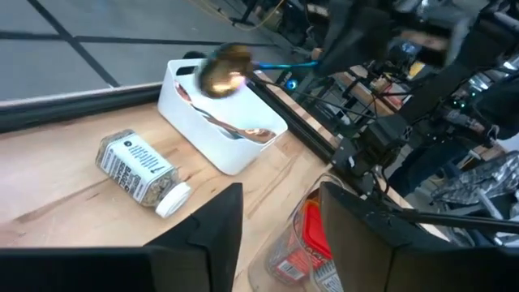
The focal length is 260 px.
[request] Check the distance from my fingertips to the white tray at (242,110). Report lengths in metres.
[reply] 0.41 m
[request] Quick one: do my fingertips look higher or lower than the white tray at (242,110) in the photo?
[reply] lower
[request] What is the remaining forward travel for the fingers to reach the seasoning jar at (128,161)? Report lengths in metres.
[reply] 0.16 m
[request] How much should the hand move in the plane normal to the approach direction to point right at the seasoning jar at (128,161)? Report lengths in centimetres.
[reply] left by 15 cm, then down by 5 cm
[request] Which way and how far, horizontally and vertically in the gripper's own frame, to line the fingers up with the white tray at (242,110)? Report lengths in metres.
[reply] left by 0.05 m, then down by 0.05 m
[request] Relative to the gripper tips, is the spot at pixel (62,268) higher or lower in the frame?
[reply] lower
